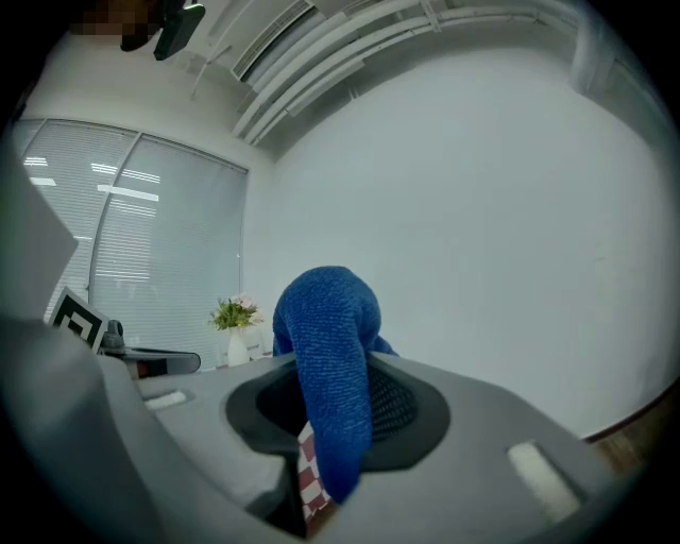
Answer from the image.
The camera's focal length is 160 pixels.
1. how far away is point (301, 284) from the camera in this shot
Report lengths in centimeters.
about 8.7 cm
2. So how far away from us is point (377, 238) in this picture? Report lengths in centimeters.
about 80.8 cm
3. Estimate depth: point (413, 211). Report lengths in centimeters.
about 70.3 cm
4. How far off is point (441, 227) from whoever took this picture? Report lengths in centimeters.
about 63.0 cm
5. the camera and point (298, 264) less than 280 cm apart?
yes
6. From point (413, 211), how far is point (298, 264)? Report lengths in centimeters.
about 83.2 cm
